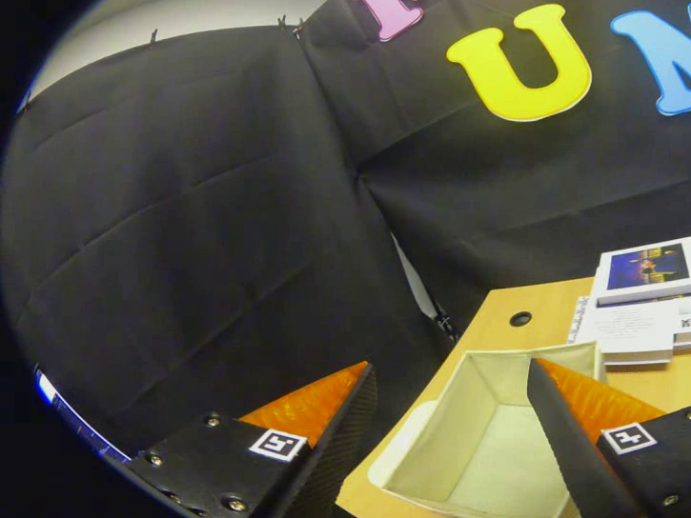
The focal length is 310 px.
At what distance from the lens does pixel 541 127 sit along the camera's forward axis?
1.879 feet

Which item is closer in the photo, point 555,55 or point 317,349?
point 555,55

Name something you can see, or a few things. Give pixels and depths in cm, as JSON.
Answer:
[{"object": "storage box", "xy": [490, 452], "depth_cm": 34.4}]

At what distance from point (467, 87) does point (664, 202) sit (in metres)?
0.612

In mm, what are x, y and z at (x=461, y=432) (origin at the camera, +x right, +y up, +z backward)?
(135, -280, -349)

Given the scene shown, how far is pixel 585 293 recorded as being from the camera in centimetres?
54.9

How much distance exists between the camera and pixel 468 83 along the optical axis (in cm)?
64.9

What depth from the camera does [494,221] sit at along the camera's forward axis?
80.2 cm

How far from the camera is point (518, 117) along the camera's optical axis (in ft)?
1.979

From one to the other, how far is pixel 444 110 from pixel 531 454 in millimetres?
913

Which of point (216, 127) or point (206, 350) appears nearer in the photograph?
point (206, 350)

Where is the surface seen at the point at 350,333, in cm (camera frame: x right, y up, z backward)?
(0.4, -25.7, -93.1)

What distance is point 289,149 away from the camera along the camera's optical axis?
93.9cm

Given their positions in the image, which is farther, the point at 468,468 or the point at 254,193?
the point at 254,193

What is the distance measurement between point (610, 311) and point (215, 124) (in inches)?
43.75

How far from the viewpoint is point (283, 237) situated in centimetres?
89.2

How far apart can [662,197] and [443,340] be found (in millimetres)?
931

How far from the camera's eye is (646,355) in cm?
26.0
